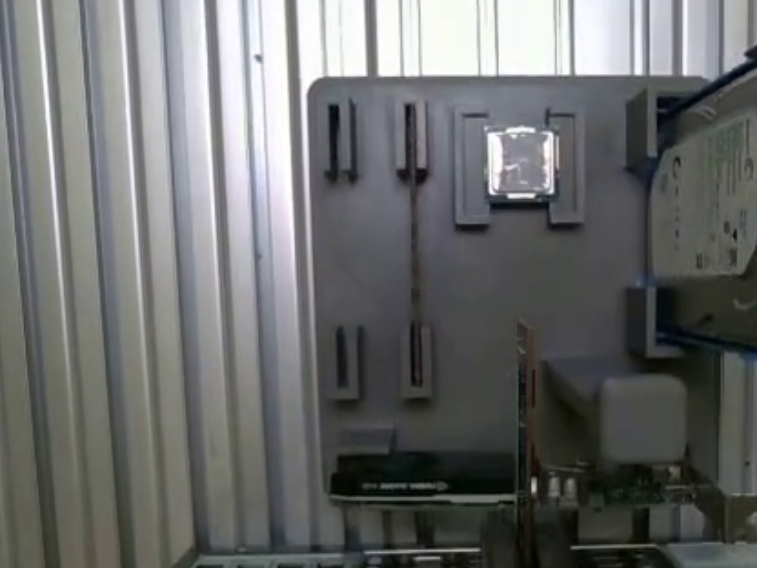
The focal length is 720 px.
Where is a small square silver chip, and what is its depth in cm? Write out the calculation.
Location: (519, 150)
Opposite edges: (522, 126), (522, 199)
Span in pixels = 199 − 126 = 73 px
True span ≈ 3.5 cm
Depth = focal length × true span ÷ span in pixels = 720 × 3.5 ÷ 73 = 34.5 cm
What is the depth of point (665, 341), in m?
0.34
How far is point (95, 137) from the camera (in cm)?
35.8
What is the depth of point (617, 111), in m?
0.36
